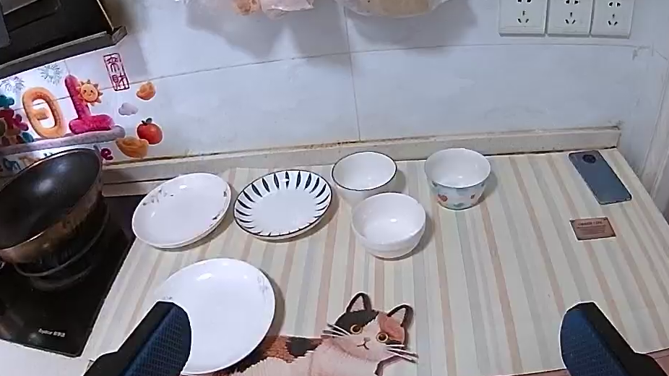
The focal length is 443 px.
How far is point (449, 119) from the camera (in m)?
0.848
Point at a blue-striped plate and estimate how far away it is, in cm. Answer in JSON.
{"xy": [283, 204], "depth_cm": 82.3}
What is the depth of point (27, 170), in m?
0.747
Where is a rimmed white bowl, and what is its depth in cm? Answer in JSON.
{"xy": [365, 174], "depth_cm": 80.6}
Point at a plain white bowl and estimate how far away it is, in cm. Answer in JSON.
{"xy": [387, 224], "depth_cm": 73.0}
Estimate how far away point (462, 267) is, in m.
0.664
